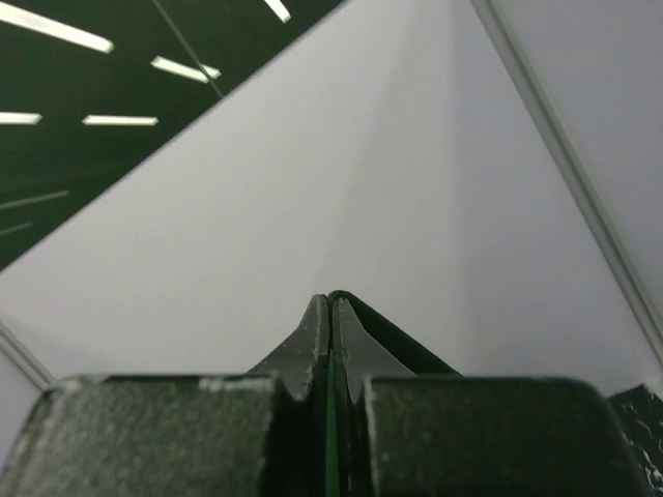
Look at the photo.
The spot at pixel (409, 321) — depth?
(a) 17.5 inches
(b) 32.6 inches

(b) 32.6 inches

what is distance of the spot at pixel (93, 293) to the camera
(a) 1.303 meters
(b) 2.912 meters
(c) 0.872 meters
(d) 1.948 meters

(c) 0.872 meters

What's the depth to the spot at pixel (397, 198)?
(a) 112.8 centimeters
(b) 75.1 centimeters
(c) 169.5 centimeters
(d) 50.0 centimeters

(b) 75.1 centimeters

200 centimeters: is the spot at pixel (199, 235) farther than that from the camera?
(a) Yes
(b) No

(b) No

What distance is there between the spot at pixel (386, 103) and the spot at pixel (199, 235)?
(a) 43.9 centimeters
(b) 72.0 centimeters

(a) 43.9 centimeters

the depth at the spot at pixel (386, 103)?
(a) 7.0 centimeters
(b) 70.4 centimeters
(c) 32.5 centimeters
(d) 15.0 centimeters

(b) 70.4 centimeters

